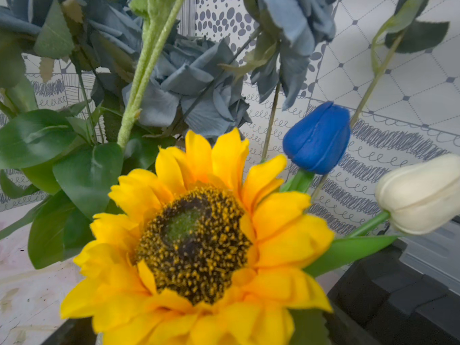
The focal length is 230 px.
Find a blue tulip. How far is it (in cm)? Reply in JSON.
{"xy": [317, 137], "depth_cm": 13.7}
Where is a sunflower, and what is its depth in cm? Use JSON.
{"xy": [197, 252], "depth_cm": 7.8}
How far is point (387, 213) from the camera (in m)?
0.131
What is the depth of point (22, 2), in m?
0.135
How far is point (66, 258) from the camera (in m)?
0.149
